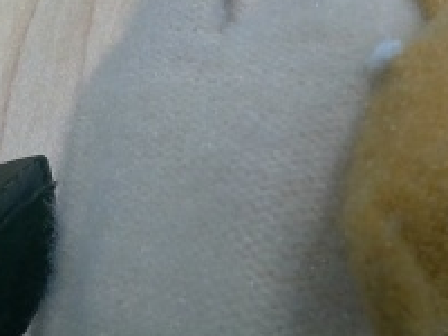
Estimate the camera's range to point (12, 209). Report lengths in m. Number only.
0.07
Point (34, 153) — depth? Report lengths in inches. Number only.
4
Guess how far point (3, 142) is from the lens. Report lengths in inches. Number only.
4
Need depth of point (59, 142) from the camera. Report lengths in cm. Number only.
10
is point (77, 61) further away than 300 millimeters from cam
No.
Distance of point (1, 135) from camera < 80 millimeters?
No.
